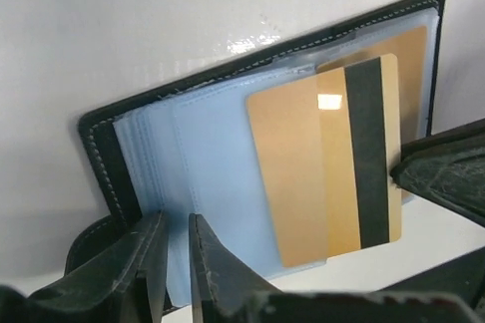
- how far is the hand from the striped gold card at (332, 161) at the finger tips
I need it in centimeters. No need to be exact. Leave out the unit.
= 7
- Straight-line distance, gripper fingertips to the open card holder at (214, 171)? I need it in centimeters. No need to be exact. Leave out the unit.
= 2
